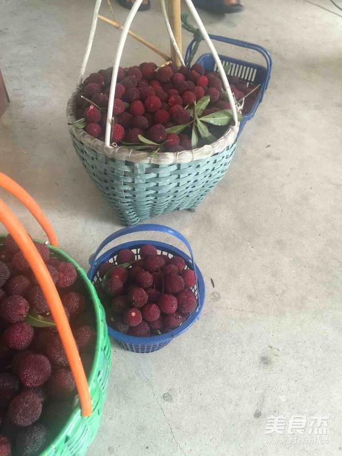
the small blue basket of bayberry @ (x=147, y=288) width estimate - 173 millimetres
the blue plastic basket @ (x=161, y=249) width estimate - 177 millimetres
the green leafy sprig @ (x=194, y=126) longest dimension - 176 millimetres
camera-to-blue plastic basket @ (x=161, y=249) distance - 810 millimetres
